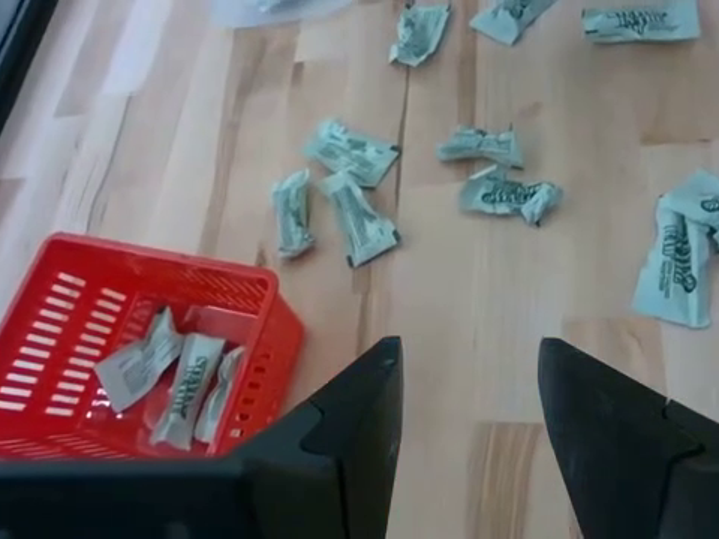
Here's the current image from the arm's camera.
Suppose a sheet of paper hides the photo's left half. Would most of the red basket located at [32, 413] be hidden? Yes.
If the red basket located at [32, 413] were pushed to the right in the image, would it end up nearer the photo's centre? Yes.
